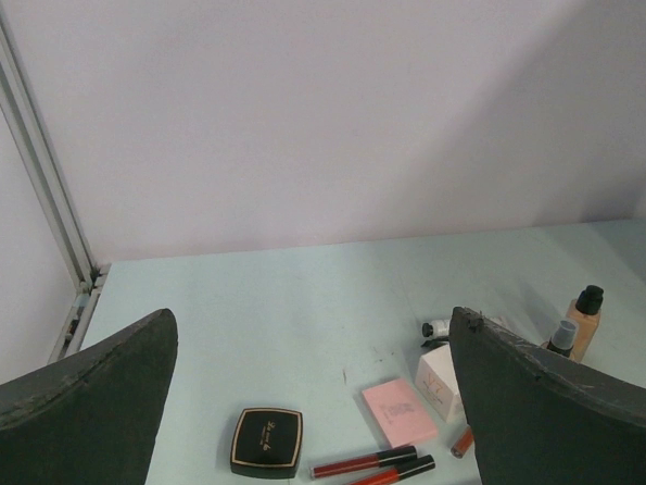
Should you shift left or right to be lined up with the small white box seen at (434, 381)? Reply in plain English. With the gripper as reference, the small white box seen at (434, 381) sits to the right.
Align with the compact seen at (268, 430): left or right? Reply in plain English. To grasp the compact seen at (268, 430), the jaws have to slide left.
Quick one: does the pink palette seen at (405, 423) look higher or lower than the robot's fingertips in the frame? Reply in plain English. In the frame, the pink palette seen at (405, 423) appears lower than the robot's fingertips.
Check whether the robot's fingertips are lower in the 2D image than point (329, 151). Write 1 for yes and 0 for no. 1.
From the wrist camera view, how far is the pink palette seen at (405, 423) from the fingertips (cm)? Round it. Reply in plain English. The straight-line distance between the gripper tips and the pink palette seen at (405, 423) is 37 cm.
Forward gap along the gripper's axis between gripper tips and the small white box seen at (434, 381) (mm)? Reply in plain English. The axial distance from the jaws to the small white box seen at (434, 381) is 131 mm.
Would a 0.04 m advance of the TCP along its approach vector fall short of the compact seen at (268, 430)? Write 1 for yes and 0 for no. 1
